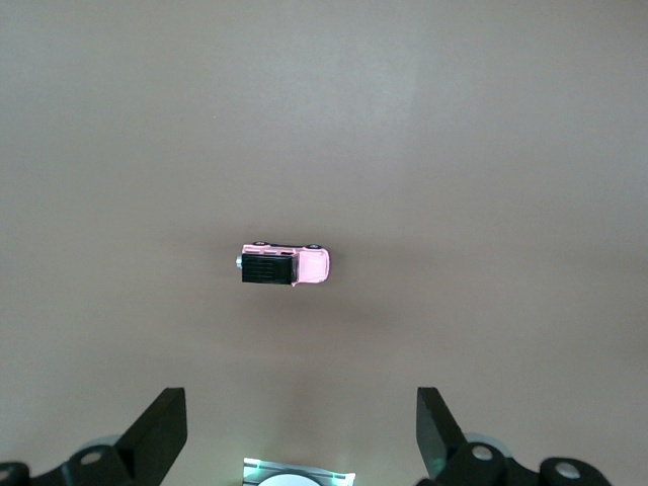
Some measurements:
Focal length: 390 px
Is the pointing axis of your fingers within 32 mm of the jeep at pixel x=287, y=265? True or false? False
Going 200 mm along the direction the fingers point: short of the jeep at pixel x=287, y=265 still? True or false? True
